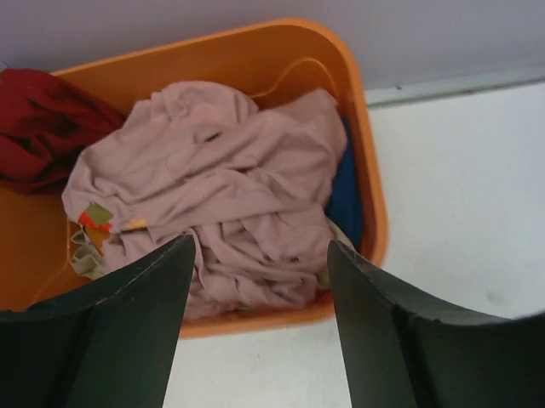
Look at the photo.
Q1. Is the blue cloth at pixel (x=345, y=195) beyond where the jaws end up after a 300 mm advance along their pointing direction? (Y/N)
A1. N

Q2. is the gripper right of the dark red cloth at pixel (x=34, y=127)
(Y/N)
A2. Y

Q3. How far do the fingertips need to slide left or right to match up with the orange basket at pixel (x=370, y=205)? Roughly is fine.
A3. 9 cm to the right

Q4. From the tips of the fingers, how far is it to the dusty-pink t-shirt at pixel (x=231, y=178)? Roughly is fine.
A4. 18 cm

